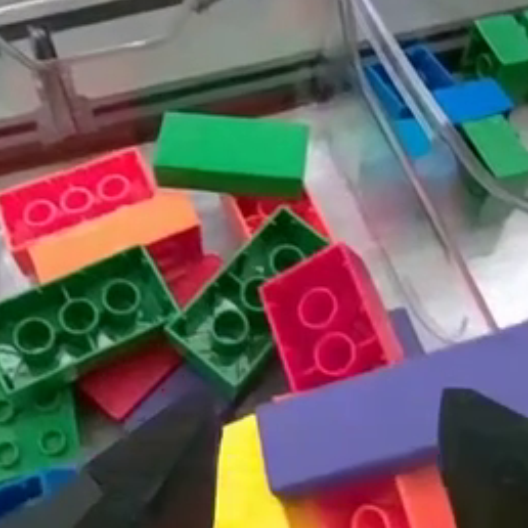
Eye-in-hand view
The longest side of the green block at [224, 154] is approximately 6.0 cm.
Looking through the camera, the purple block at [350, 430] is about 17.0 cm away.
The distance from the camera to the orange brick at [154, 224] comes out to 26.0 cm.
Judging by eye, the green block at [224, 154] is 26.6 cm from the camera.
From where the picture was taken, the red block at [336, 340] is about 19.8 cm away.
